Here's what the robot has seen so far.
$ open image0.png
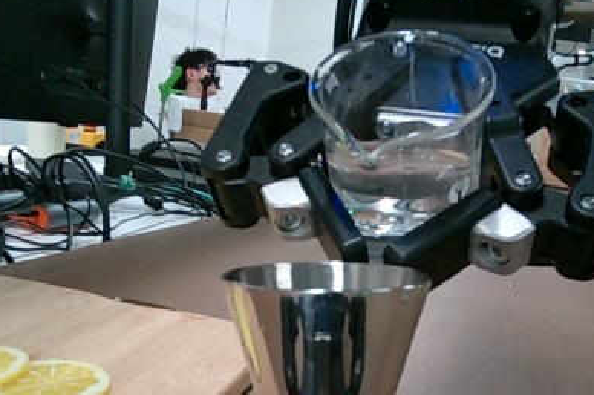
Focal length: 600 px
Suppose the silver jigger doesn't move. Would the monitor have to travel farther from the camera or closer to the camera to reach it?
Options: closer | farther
closer
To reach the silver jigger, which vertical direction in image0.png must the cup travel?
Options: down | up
down
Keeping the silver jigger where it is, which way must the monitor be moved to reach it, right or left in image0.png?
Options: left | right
right
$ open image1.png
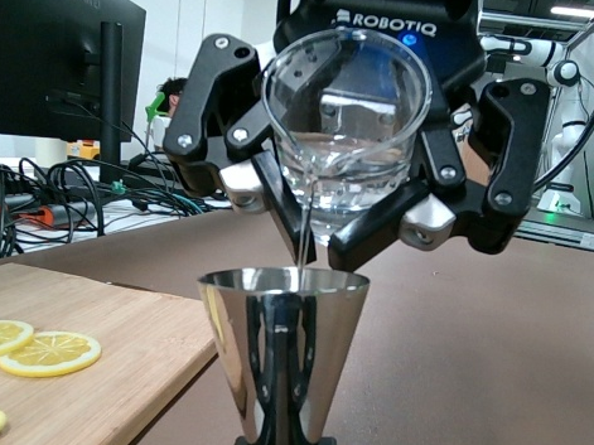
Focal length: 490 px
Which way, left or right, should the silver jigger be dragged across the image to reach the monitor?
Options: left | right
left
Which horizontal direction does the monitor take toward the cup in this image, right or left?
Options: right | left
right
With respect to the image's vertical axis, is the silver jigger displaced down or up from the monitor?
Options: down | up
down
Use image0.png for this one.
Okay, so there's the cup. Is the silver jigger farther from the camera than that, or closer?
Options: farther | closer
closer
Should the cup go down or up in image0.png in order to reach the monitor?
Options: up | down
up
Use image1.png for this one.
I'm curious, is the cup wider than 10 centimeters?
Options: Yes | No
No
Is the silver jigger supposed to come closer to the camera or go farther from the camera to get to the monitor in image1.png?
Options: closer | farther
farther
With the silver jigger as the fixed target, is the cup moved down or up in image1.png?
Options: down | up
down
